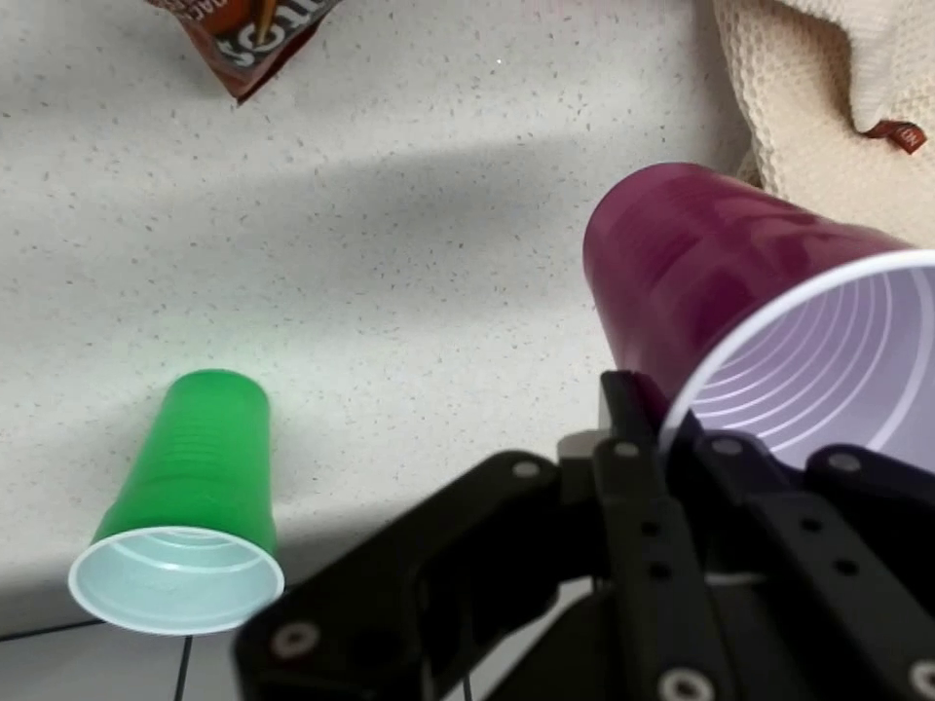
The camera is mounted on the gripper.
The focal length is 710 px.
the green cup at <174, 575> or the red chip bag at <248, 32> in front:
The red chip bag.
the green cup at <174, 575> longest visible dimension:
12.5cm.
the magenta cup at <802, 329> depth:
20.9cm.
